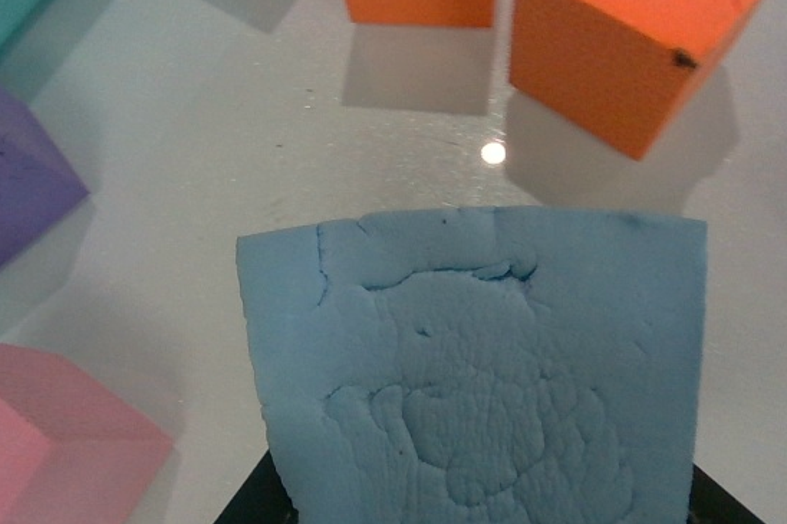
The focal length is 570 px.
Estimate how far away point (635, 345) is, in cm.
7.2
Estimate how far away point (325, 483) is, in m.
0.074
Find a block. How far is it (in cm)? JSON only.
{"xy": [478, 406], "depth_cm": 7.3}
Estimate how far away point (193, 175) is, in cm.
24.1
